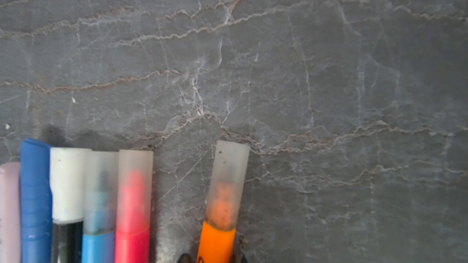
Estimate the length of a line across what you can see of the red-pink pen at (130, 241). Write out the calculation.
Real size ~ 1.5 cm
Endpoints: (115, 241), (148, 243)
Size in pixels = sqrt((148 - 115)**2 + (243 - 241)**2) = 33 px
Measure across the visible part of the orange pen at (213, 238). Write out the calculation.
Real size ~ 1.4 cm
Endpoints: (201, 236), (233, 242)
Size in pixels = sqrt((233 - 201)**2 + (242 - 236)**2) = 33 px
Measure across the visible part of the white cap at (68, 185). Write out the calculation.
Real size ~ 1.5 cm
Endpoints: (50, 185), (84, 186)
Size in pixels = sqrt((84 - 50)**2 + (186 - 185)**2) = 34 px
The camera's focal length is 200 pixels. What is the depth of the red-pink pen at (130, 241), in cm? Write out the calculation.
Distance from the camera = focal length * real size / size in pixels = 200 * 1.5 / 33 = 9.1 cm
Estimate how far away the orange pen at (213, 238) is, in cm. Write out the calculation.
Distance from the camera = focal length * real size / size in pixels = 200 * 1.4 / 33 = 8.5 cm
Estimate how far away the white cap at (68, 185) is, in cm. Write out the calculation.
Distance from the camera = focal length * real size / size in pixels = 200 * 1.5 / 34 = 8.8 cm
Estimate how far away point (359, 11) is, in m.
0.089
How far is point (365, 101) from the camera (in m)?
0.089
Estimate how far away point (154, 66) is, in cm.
9.7
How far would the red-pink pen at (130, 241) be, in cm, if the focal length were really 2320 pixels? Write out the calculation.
Distance from the camera = focal length * real size / size in pixels = 2320 * 1.5 / 33 = 105.5 cm
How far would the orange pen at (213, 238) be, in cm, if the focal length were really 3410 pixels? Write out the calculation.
Distance from the camera = focal length * real size / size in pixels = 3410 * 1.4 / 33 = 144.7 cm
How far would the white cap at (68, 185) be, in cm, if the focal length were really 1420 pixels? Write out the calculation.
Distance from the camera = focal length * real size / size in pixels = 1420 * 1.5 / 34 = 62.6 cm
